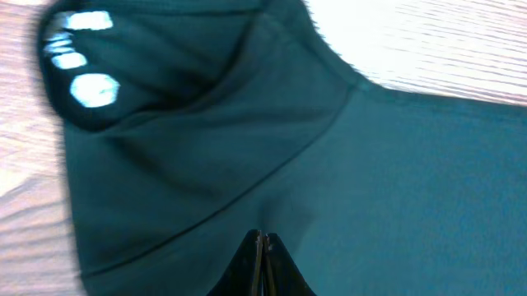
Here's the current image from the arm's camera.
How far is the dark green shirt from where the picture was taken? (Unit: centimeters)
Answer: In camera coordinates, the dark green shirt has a depth of 15.2 centimeters.
